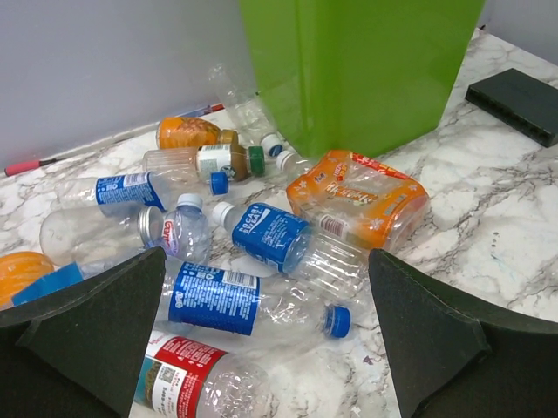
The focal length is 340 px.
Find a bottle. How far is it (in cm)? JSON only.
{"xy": [247, 111], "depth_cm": 58.5}
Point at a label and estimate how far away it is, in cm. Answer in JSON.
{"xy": [212, 298], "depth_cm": 30.3}
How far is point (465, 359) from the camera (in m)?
0.073
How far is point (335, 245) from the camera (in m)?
0.381
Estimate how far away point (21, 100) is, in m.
0.531
